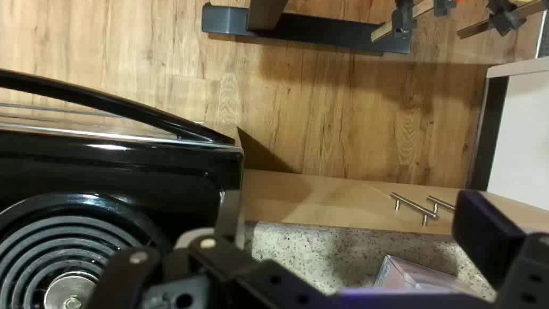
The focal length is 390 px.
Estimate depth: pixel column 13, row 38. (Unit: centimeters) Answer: Approx. 104.6 cm.
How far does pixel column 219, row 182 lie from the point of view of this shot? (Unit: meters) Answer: Approx. 0.417 m.
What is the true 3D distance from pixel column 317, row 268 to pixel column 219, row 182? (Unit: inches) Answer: Approx. 6.8 in.
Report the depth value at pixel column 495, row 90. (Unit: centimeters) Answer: Approx. 136.6 cm.
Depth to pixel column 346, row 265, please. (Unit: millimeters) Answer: Approx. 489 mm.
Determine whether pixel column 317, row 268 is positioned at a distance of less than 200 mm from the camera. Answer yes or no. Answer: No.
